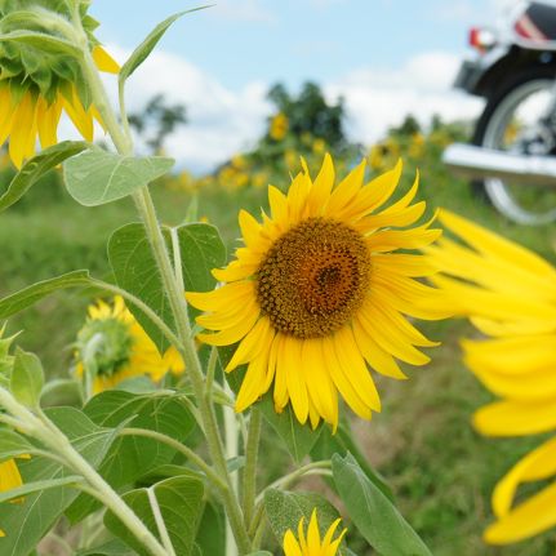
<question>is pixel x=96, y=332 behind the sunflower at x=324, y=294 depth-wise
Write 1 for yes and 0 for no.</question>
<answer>1</answer>
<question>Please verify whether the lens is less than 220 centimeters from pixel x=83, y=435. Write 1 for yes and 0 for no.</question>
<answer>1</answer>
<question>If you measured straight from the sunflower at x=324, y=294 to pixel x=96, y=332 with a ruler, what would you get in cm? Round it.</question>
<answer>52</answer>
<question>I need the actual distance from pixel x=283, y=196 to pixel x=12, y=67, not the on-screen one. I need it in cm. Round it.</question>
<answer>19</answer>
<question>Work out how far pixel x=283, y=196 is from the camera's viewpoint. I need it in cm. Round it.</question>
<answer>92</answer>
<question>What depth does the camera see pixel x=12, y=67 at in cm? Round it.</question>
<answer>97</answer>
